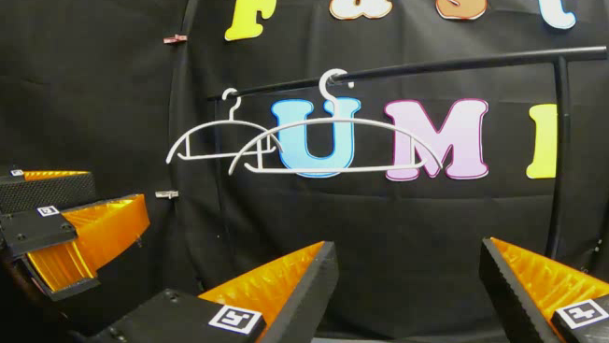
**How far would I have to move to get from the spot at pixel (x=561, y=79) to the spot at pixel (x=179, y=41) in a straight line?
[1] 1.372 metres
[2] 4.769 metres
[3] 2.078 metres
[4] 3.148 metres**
[1] 1.372 metres

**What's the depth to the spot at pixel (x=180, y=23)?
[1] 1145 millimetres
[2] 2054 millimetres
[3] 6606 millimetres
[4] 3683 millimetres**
[1] 1145 millimetres

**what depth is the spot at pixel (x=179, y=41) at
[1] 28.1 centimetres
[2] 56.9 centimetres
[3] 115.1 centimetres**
[3] 115.1 centimetres

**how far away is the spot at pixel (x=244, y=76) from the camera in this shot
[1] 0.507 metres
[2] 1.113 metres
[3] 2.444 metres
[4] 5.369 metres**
[2] 1.113 metres

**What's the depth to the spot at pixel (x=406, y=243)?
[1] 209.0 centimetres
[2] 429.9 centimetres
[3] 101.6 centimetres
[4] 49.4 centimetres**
[3] 101.6 centimetres

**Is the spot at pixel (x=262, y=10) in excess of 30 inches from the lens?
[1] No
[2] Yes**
[2] Yes

